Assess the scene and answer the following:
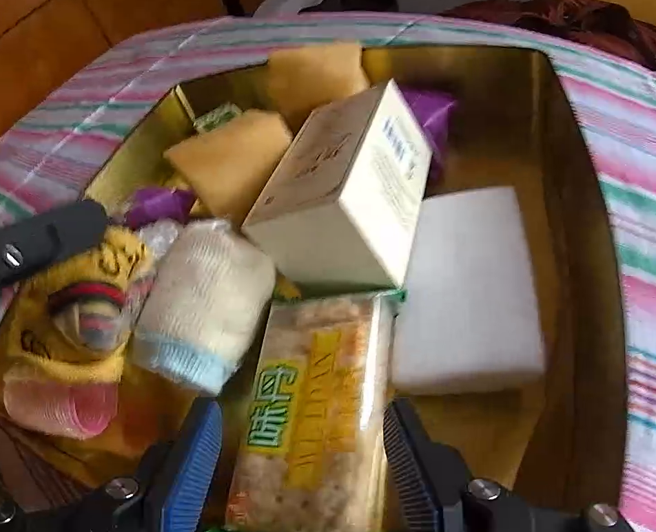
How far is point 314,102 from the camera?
24.3cm

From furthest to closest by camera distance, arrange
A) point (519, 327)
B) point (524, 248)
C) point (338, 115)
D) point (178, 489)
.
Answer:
point (338, 115) > point (524, 248) > point (519, 327) > point (178, 489)

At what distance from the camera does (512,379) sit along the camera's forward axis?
13.9 centimetres

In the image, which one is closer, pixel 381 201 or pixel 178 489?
pixel 178 489

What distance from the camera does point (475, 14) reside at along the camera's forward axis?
1.746 ft

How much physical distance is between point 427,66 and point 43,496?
0.346 m

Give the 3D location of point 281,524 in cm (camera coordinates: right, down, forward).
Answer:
(-1.4, 8.4, 11.9)

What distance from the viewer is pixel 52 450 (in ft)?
0.490

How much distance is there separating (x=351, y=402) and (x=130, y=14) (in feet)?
3.477

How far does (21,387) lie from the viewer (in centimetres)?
16.7

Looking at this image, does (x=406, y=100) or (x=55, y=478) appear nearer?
(x=55, y=478)

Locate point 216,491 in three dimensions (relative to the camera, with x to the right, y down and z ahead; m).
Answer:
(-0.046, 0.094, 0.154)

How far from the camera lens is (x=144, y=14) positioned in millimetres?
842

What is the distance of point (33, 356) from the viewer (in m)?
0.143

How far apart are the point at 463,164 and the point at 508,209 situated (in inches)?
2.53

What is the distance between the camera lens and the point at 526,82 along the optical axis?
0.229 meters

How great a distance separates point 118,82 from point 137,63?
0.178 feet

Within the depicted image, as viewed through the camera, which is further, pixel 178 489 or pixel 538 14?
pixel 538 14

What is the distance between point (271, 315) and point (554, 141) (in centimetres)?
17.8

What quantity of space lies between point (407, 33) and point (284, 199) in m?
0.306

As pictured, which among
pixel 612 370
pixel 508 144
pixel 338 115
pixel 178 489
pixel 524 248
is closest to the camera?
pixel 178 489

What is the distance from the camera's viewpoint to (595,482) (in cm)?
9.7

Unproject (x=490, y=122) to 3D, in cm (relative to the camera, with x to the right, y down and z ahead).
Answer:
(10.8, -9.6, 25.6)
